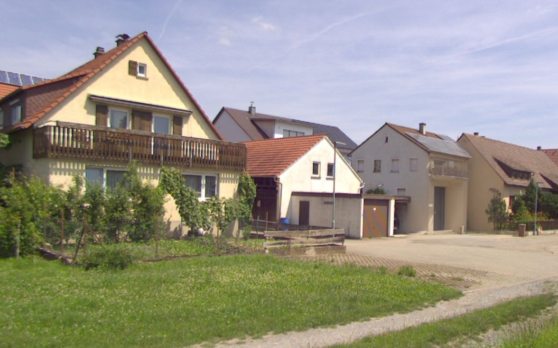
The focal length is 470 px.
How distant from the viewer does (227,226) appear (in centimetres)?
2339

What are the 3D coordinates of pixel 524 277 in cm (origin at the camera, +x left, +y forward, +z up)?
(-680, 1258, -275)

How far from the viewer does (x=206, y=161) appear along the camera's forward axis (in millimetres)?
22417

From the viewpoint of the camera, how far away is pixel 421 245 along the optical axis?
22813 millimetres

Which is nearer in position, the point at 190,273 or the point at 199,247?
the point at 190,273

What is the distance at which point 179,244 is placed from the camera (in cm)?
1750

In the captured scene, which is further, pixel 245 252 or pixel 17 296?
pixel 245 252

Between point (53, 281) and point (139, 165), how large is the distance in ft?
36.9

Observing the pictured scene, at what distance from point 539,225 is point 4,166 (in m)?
36.3

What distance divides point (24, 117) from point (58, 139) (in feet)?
13.7

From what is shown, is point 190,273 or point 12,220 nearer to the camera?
point 190,273

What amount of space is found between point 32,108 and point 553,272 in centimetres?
2123

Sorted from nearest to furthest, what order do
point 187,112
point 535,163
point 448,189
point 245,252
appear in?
point 245,252 < point 187,112 < point 448,189 < point 535,163

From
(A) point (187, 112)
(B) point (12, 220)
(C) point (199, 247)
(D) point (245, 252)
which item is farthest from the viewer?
(A) point (187, 112)

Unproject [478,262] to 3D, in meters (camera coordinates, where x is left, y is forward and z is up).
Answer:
(-6.93, 15.86, -2.93)

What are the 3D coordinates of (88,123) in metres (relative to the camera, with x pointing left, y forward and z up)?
(8.31, 21.21, 2.11)

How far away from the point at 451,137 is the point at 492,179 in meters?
7.81

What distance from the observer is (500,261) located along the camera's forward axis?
16.1m

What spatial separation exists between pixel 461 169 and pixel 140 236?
3562 cm

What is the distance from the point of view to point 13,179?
19.8 meters

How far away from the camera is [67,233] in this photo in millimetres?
16936

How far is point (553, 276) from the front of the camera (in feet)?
41.9

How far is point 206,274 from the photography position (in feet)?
35.0
